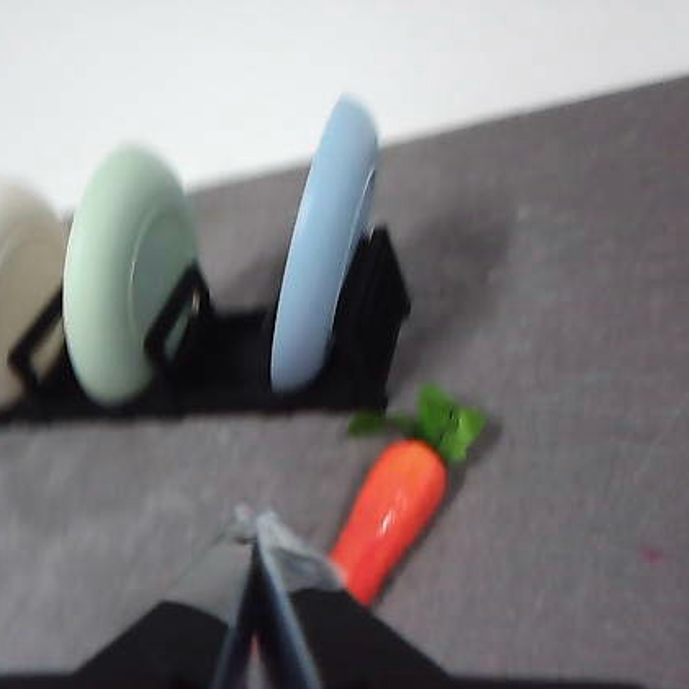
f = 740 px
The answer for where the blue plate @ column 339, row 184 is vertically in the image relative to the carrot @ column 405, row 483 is up.
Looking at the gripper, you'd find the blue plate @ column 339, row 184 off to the right in this shot.
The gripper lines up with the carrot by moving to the right.
